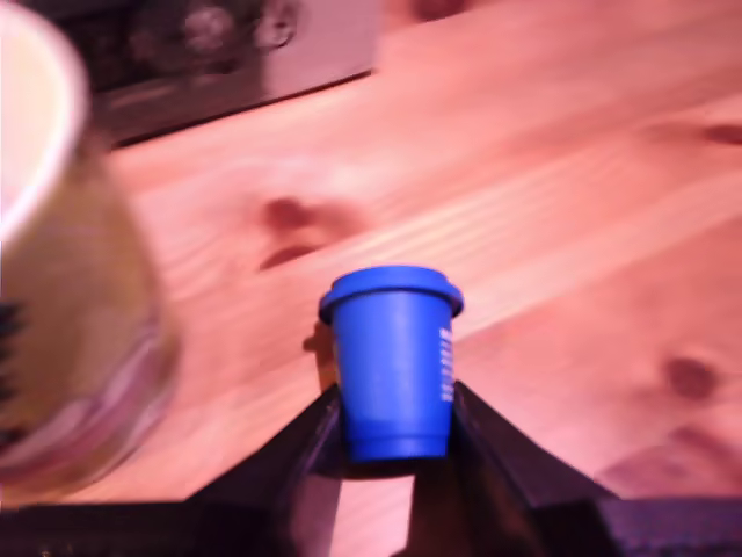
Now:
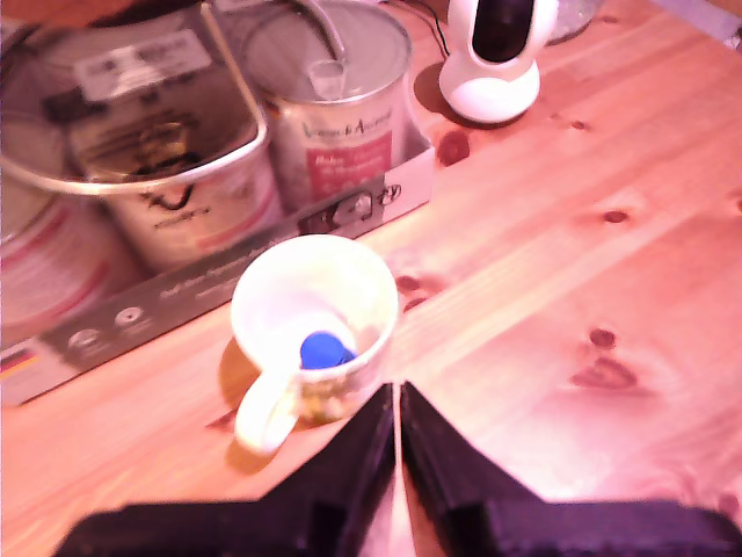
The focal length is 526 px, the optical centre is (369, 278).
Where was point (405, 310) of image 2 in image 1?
[269, 264]
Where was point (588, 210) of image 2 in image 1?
[679, 119]
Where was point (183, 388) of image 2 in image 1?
out of view
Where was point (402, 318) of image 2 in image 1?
[255, 281]
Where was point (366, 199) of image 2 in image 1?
[214, 15]
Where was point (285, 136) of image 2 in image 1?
out of view
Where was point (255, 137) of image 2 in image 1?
out of view
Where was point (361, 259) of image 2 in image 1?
[34, 71]
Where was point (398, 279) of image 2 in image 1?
[271, 202]
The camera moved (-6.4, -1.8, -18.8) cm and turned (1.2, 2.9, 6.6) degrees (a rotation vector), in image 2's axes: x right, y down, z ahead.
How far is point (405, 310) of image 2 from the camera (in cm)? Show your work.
Match in image 1: (269, 264)
Lens distortion: small
With the camera's turn undone = (269, 264) rotated by (-1.2, -2.9, -6.6) degrees = (241, 288)
Shift in x = 241 - 405 = -164 px
Pixels from centre = 241 - 369 = -128 px
Depth = (focal length * move right - pixels from centre * move ahead) / shift = (526 * (-6.4) - (-128) * (-18.8)) / (-164) = (-3366.4 - 2406.4) / (-164) = -5772.8 / (-164) = 35.2 cm
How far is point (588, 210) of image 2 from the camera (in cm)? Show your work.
Match in image 1: (679, 119)
Lens distortion: small
With the camera's turn undone = (679, 119) rotated by (-1.2, -2.9, -6.6) degrees = (624, 103)
Shift in y = 103 - 210 = -107 px
Pixels from centre = 103 - 278 = -175 px
Depth = (focal length * move down - pixels from centre * move ahead) / shift = (526 * (-1.8) - (-175) * (-18.8)) / (-107) = (-946.8 - 3290) / (-107) = -4236.8 / (-107) = 39.6 cm
